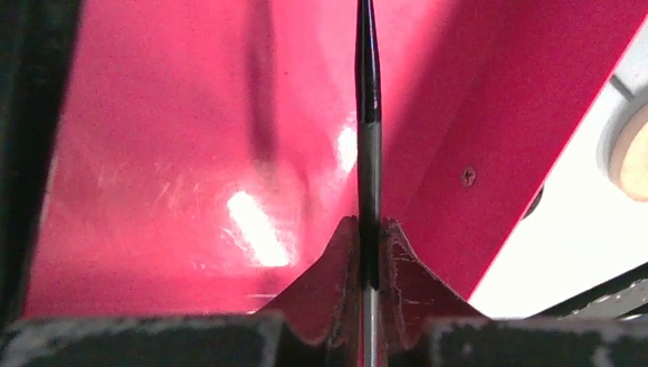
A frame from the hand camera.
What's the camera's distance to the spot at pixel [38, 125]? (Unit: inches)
Approx. 2.7 inches.
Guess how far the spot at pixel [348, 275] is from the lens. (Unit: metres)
Approx. 0.098 metres.
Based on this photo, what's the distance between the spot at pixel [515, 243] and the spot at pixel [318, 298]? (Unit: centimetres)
Approx. 31.6 centimetres.
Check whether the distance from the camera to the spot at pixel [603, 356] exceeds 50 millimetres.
Nope.
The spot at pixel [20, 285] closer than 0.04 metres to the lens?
Nope.
